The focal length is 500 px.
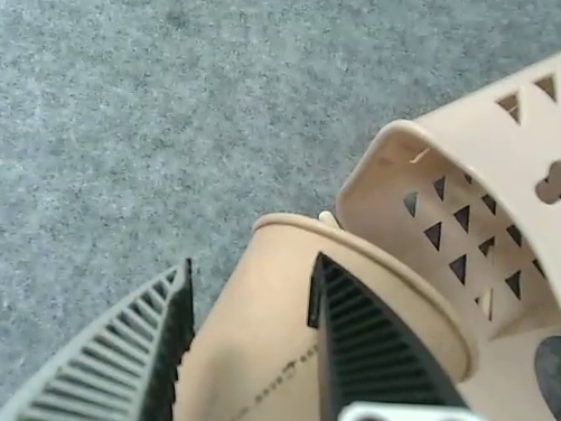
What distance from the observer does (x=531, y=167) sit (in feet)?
0.435

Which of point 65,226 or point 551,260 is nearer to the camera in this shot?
point 551,260

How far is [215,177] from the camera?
19.8 cm

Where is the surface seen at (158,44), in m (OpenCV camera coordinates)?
(-0.053, -0.072, 0.217)

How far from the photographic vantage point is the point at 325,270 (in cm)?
12.6

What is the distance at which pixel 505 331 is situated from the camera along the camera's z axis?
190 mm

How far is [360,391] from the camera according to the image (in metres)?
0.088

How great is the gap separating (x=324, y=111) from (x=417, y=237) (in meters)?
0.066

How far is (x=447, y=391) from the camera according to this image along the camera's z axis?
87 mm

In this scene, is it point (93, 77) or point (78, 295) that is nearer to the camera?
point (78, 295)

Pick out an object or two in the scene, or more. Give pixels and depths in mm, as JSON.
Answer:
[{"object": "basket", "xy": [502, 192], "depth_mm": 127}]

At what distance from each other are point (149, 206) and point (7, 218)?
0.168ft

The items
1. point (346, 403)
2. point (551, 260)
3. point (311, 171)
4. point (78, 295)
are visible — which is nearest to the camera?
point (346, 403)

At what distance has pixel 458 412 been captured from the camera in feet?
0.266

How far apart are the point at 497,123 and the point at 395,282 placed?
5.0 cm

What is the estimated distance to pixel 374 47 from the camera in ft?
0.760

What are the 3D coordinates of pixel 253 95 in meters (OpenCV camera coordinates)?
(-0.011, -0.049, 0.214)
